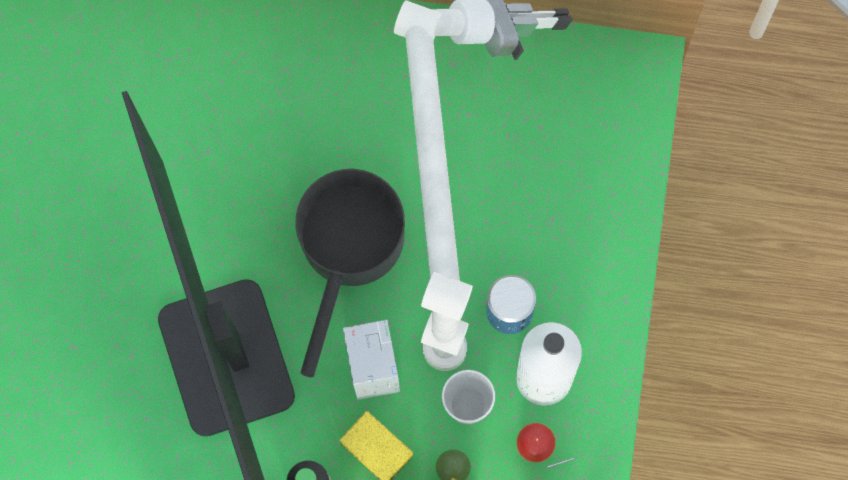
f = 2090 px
Operator: Say the depth of the monitor at (217, 334). (Unit: feet)
Robot: The distance between the lens and the monitor at (217, 334) is 9.9 ft.
Operator: Say the depth of the bottle at (548, 363). (Unit: feet)
Robot: The distance between the lens and the bottle at (548, 363) is 9.9 ft.
Operator: Say the depth of the box at (371, 359). (Unit: feet)
Robot: The distance between the lens and the box at (371, 359) is 10.3 ft.
